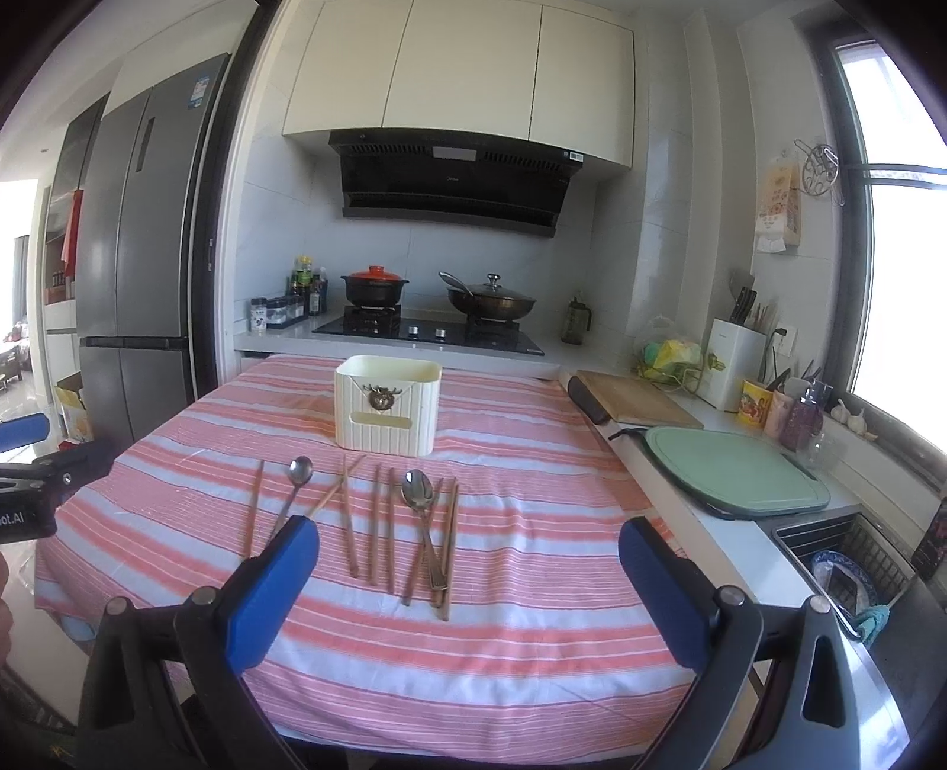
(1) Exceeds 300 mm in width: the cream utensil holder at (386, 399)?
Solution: No
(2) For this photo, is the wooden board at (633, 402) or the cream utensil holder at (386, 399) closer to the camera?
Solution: The cream utensil holder
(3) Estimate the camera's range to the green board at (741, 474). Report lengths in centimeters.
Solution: 46.2 cm
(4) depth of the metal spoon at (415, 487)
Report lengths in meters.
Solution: 0.463 m
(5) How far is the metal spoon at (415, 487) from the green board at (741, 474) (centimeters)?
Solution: 51.2 cm
